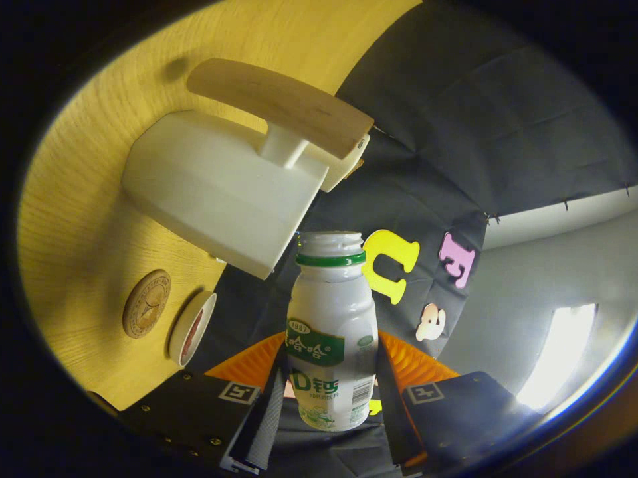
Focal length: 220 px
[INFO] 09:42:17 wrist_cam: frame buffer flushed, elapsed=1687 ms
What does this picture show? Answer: A gripper is holding a small drink bottle, with a wooden-handled container and some other small items on a surface beyond it.
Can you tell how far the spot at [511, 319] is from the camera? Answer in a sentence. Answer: I'd say 175.0 centimetres.
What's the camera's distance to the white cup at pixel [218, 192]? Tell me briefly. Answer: Looks like 9.7 centimetres.
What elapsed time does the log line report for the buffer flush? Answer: 1687 ms
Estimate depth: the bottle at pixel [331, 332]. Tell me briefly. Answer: 9.5 centimetres.
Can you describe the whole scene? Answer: A wide-angle camera looks past two gripper fingers that hold a small bottle with a printed label. Beyond it are a pitcher-like container with a wooden handle, a round wooden disc and a small dish on a wood-grain surface. Letter shapes lie on dark cloth nearby, and a bright light shows off to the right.
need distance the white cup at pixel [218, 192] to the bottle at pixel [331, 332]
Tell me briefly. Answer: Around 9.5 centimetres, point to point.
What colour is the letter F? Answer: The letter F is pink.
